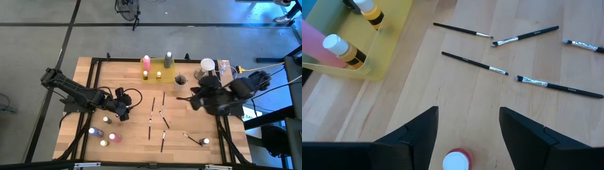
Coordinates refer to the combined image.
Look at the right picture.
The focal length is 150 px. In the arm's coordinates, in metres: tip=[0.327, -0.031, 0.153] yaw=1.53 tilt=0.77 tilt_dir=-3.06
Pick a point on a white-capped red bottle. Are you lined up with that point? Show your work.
White-capped red bottle: pixel (456, 160)
Spot straight below the gripper: (471, 136)
Offset right in the picture ≈ -0.015 m
Offset up in the picture ≈ -0.034 m
Picture right, in the arm's axes = (cos(yaw), sin(yaw)) = (cos(1.53), sin(1.53)) = (0.041, 0.999)
Picture up, in the arm's axes = (-sin(yaw), cos(yaw)) = (-0.999, 0.041)
Move = offset right · picture right + offset up · picture up = -0.015 · (0.041, 0.999) + (-0.034) · (-0.999, 0.041) = (0.033, -0.016) m
New position = tip + move = (0.327, -0.031) + (0.033, -0.016) = (0.360, -0.047) m
Distance to move = √(0.033² + (-0.016)²) = 0.037 m
Lined up (within 0.02 m)? 0.037 ≥ 0.02, so no
